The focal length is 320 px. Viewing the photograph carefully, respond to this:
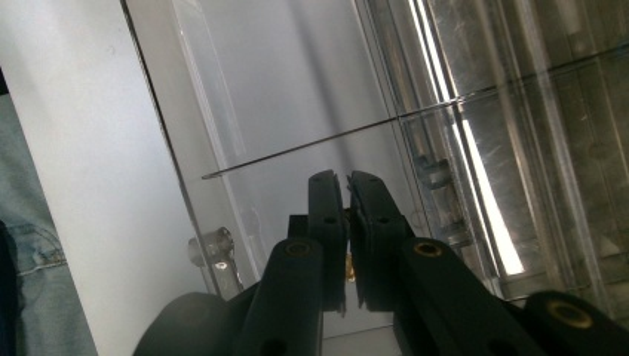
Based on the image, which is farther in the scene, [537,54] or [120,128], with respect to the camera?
[120,128]

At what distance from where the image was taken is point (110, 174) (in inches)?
7.63

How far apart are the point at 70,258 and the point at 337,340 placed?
0.17 metres

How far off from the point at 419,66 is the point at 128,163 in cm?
17.5

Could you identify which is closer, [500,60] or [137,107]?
[500,60]

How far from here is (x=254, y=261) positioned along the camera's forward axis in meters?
0.19

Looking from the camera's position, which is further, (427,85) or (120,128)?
(120,128)

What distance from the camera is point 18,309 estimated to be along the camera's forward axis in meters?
0.28

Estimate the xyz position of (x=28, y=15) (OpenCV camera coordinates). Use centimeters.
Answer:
(-16.8, -9.5, 18.9)

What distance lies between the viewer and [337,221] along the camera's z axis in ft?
0.27

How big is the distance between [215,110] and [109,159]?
73 mm

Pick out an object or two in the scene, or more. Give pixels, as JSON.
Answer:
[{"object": "small clear knob", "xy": [215, 248]}]

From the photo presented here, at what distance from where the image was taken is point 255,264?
7.50 inches

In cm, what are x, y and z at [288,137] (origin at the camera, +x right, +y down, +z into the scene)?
(-1.4, -2.3, 18.2)

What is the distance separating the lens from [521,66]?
15.9cm

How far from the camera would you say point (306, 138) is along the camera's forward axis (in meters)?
0.18

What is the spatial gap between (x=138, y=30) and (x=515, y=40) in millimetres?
204

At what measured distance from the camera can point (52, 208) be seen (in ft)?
0.65
